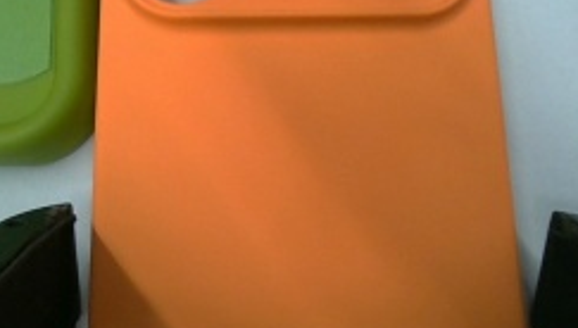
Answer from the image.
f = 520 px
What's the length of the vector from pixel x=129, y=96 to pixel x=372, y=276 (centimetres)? Around 5.2 centimetres.
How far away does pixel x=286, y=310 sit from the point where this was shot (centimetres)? Around 7.8 centimetres.
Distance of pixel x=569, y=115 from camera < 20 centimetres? Yes.
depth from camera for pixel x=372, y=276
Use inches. Around 3.1 inches.
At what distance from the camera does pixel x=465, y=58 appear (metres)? Around 0.097 metres.
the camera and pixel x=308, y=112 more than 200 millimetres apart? No.
